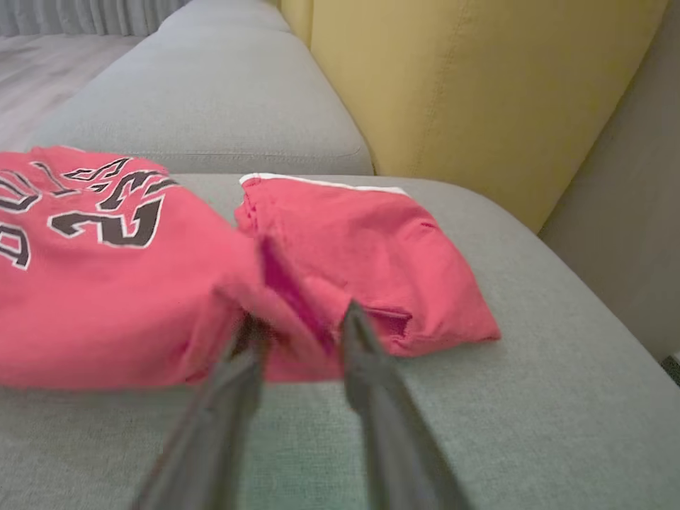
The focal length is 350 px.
[request] Check if point 180,79 is closer to camera than point 72,205. (Y/N)
[reply] N.
[request] Check: point 543,115 nearer than 9 in to camera? (Y/N)
[reply] N.
[request] How far is point 325,35 from where the picture was taken?
[reply] 43.5 in.
[request] does point 650,83 exceed 30 in in distance from the camera
(Y/N)
[reply] N.
[request] Identify whichever of point 254,477 and point 179,27 lies farther from the camera.
[reply] Point 179,27.
